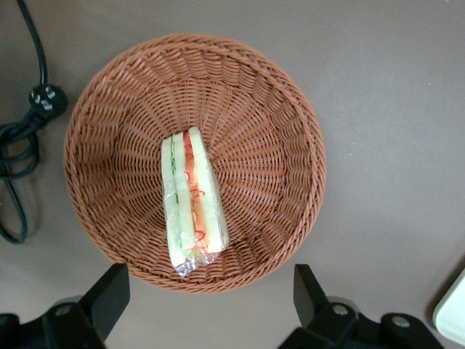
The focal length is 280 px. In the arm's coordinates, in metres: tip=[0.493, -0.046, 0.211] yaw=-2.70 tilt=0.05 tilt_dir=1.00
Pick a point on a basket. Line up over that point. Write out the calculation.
Basket: at (175, 83)
Going straight down, the gripper lands at: (229, 190)
Gap right in the picture ≈ -0.062 m
Gap up in the picture ≈ 0.130 m
Picture right, in the arm's axes = (cos(yaw), sin(yaw)) = (cos(-2.70), sin(-2.70)) = (-0.904, -0.427)
Picture up, in the arm's axes = (-sin(yaw), cos(yaw)) = (0.427, -0.904)
Move = gap right · picture right + gap up · picture up = -0.062 · (-0.904, -0.427) + 0.130 · (0.427, -0.904) = (0.112, -0.091) m
Target = tip + move = (0.493, -0.046) + (0.112, -0.091) = (0.605, -0.137) m
Length of the move = √(0.112² + (-0.091)²) = 0.144 m
Lined up to begin with (within 0.02 m)? 0.144 ≥ 0.02, so no
